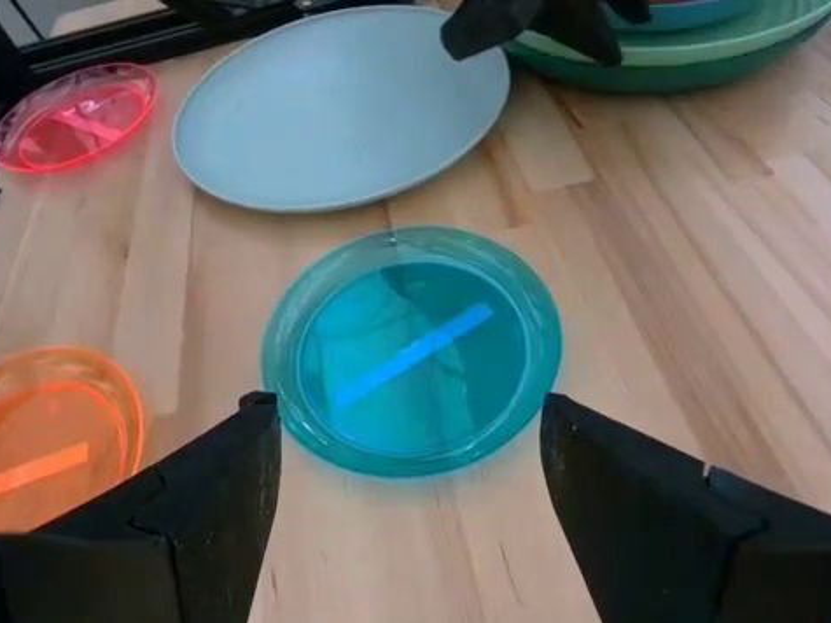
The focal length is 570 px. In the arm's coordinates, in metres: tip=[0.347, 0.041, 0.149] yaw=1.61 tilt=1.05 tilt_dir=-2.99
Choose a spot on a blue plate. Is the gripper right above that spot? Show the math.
Blue plate: pixel (340, 111)
Spot straight below the gripper: (465, 607)
Gap right in the image ≈ -0.060 m
Gap up in the image ≈ 0.352 m
Image right, in the arm's axes = (cos(yaw), sin(yaw)) = (cos(1.61), sin(1.61)) = (-0.039, 0.999)
Image up, in the arm's axes = (-sin(yaw), cos(yaw)) = (-0.999, -0.039)
Move = gap right × image right + gap up × image up = -0.060 × (-0.039, 0.999) + 0.352 × (-0.999, -0.039) = (-0.349, -0.074) m
New position = tip + move = (0.347, 0.041) + (-0.349, -0.074) = (-0.002, -0.033) m
Length of the move = √((-0.349)² + (-0.074)²) = 0.357 m
Lined up (within 0.02 m)? 0.357 ≥ 0.02, so no
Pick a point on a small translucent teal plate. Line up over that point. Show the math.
Small translucent teal plate: pixel (413, 338)
Spot straight below the gripper: (465, 607)
Gap right in the image ≈ -0.014 m
Gap up in the image ≈ 0.133 m
Image right, in the arm's axes = (cos(yaw), sin(yaw)) = (cos(1.61), sin(1.61)) = (-0.039, 0.999)
Image up, in the arm's axes = (-sin(yaw), cos(yaw)) = (-0.999, -0.039)
Move = gap right × image right + gap up × image up = -0.014 × (-0.039, 0.999) + 0.133 × (-0.999, -0.039) = (-0.132, -0.019) m
New position = tip + move = (0.347, 0.041) + (-0.132, -0.019) = (0.215, 0.022) m
Length of the move = √((-0.132)² + (-0.019)²) = 0.133 m
Lined up already (within 0.02 m)? 0.133 ≥ 0.02, so no
